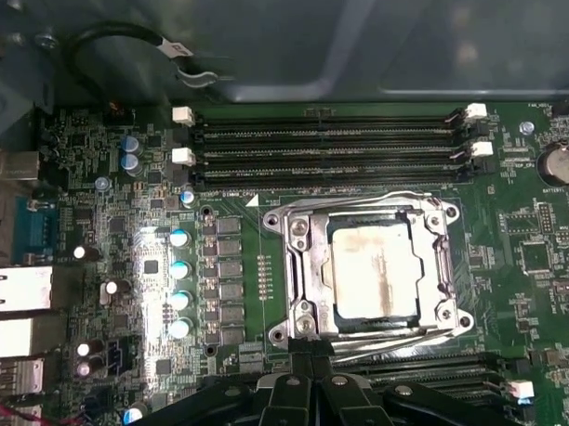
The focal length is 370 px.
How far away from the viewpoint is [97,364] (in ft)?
0.525

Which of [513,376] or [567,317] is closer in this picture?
[513,376]

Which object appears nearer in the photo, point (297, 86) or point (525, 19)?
point (525, 19)

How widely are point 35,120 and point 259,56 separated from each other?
0.390 ft

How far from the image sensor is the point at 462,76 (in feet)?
0.606

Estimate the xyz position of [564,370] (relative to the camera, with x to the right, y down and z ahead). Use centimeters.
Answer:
(14.5, 8.2, 18.6)

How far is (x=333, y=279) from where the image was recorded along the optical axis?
0.178 m

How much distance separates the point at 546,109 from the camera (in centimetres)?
21.2

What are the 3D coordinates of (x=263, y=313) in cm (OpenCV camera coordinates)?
(-1.0, 4.9, 17.9)

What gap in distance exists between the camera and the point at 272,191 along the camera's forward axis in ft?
0.623

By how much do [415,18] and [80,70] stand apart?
137 millimetres

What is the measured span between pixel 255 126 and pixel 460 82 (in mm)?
110

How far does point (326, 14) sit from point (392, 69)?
2.01 inches

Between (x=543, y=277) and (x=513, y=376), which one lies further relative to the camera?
(x=543, y=277)

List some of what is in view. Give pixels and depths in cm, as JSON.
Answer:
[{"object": "motherboard", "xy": [112, 266], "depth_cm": 17.7}, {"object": "cpu", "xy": [374, 272], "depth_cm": 17.9}]

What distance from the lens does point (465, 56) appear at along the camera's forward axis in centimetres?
16.7

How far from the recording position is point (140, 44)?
146 mm

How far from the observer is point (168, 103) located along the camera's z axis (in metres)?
0.194
